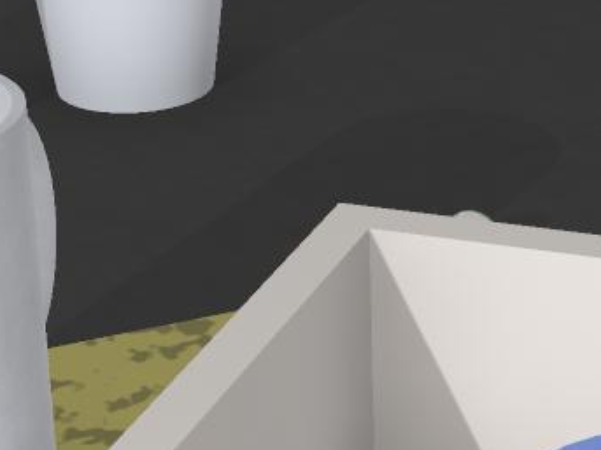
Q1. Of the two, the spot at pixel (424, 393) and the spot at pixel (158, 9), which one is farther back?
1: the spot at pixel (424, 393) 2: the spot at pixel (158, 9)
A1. 2

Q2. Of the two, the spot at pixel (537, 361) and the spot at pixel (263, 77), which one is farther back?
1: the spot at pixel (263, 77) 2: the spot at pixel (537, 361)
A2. 1

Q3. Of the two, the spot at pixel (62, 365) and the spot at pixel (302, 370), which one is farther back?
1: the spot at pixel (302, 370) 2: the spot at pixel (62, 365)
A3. 2

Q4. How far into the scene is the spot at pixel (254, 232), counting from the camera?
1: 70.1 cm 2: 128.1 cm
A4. 1

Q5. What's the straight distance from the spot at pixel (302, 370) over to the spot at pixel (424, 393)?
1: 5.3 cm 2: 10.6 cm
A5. 1

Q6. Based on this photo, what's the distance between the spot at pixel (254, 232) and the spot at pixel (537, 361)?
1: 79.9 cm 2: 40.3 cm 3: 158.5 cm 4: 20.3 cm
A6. 4

